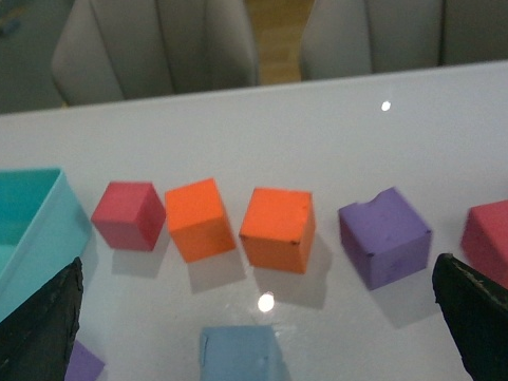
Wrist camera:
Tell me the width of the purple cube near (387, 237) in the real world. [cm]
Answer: about 7.7 cm
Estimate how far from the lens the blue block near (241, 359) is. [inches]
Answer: about 12.8 in
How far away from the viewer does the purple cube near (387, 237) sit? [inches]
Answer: about 14.4 in
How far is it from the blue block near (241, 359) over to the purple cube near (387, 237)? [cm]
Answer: about 16.3 cm
